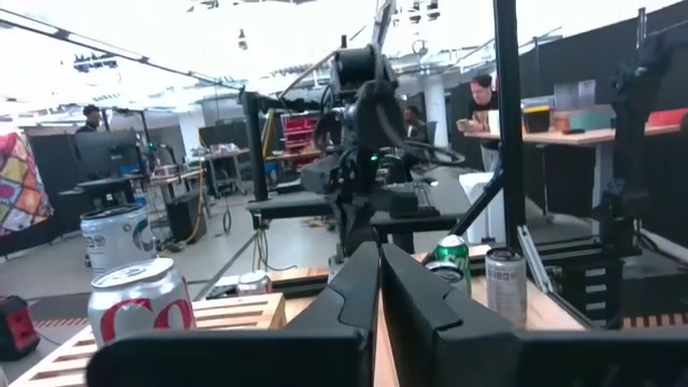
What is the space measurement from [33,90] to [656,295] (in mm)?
6766

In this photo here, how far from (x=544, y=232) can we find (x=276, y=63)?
391.9 centimetres

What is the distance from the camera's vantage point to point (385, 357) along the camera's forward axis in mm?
571

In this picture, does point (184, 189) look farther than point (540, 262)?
Yes

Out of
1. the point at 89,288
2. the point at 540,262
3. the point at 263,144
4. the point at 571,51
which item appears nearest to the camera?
the point at 540,262

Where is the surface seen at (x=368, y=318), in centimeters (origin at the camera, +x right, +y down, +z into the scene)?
(0.4, 2.1, 6.1)

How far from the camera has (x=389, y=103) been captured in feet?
1.293

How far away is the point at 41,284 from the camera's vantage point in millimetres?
3536

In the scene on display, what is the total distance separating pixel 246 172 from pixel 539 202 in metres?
4.344

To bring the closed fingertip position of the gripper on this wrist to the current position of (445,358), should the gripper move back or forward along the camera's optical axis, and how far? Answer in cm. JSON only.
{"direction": "back", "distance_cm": 5.5}

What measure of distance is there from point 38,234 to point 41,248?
36.0 cm

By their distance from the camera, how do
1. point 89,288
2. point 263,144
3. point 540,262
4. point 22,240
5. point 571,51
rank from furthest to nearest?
point 22,240 > point 89,288 > point 571,51 > point 263,144 > point 540,262

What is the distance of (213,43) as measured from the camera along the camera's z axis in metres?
4.861

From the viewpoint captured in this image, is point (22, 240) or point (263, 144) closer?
point (263, 144)

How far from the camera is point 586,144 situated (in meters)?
2.002

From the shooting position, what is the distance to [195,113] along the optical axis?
5200mm

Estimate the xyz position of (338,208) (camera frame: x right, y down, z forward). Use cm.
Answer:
(-1.3, 1.6, 49.7)

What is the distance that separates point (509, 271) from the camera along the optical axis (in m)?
0.508

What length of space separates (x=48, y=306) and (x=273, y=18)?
158.15 inches

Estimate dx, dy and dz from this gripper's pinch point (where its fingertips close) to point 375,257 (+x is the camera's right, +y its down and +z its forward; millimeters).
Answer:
(-3, -3, -17)

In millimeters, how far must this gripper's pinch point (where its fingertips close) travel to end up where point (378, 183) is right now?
374

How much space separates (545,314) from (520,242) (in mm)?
184

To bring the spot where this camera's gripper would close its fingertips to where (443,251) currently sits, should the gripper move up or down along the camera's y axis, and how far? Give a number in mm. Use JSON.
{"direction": "down", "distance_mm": 89}

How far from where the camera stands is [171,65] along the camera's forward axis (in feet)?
15.141

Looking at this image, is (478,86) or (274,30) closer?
(478,86)

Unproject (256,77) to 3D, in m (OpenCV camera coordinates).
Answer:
(-1.282, -1.684, 4.916)

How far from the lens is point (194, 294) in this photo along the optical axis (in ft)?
9.686
